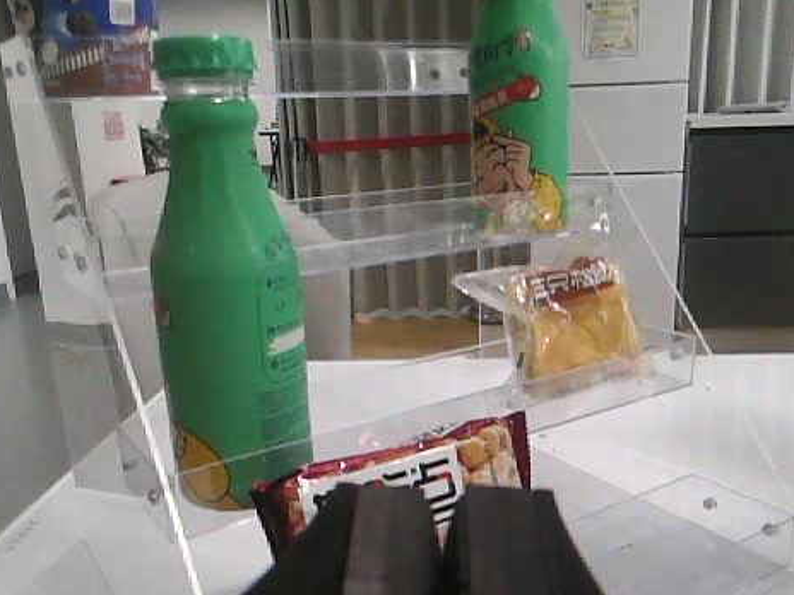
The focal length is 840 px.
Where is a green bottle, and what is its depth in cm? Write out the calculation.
Pixel: (225, 260)
Edge pixels: (151, 279), (297, 262)
Size in pixels = √((297 - 151)² + (279 - 262)²) = 147 px
Actual size ≈ 6.3 cm
Depth = focal length · actual size / size in pixels = 840 · 6.3 / 147 = 36.0 cm
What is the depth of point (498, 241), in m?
0.51
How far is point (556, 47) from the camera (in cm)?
51.7
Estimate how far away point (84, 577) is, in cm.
52.5
